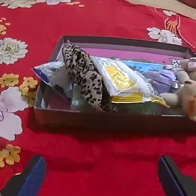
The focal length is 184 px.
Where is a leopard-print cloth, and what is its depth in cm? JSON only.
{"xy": [84, 77], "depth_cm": 22.2}
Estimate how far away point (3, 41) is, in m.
0.37
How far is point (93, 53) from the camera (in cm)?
37.9
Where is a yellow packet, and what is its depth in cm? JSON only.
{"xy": [125, 80], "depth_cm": 21.7}
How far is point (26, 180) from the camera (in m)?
0.09
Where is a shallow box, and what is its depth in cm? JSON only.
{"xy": [130, 119], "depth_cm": 22.8}
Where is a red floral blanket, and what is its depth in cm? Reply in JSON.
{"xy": [92, 151], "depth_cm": 22.2}
